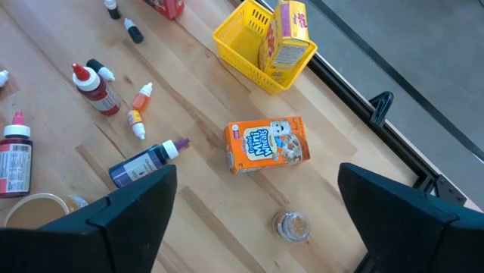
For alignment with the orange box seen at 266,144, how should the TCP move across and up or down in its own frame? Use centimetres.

Right: 2.8 centimetres; down: 9.1 centimetres

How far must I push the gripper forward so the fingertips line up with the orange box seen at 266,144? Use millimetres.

Approx. 251 millimetres

